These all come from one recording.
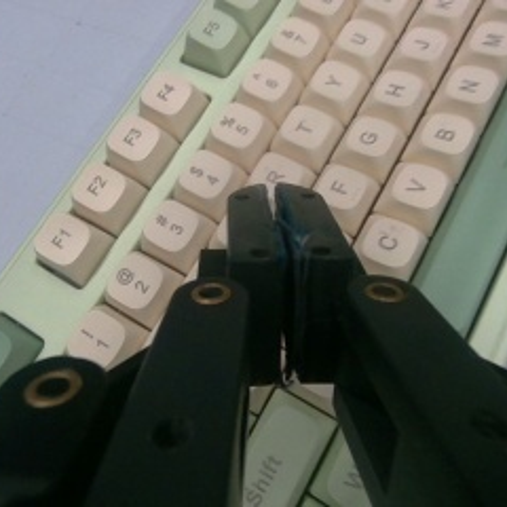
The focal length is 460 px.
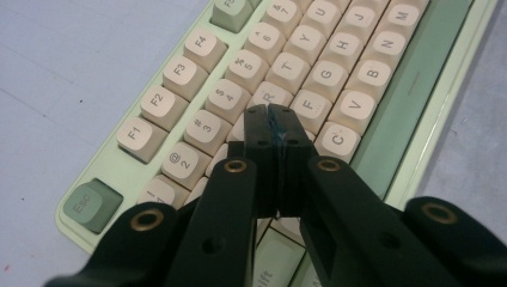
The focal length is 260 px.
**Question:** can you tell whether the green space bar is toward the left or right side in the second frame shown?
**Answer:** Right

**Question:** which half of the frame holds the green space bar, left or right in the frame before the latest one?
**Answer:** Right

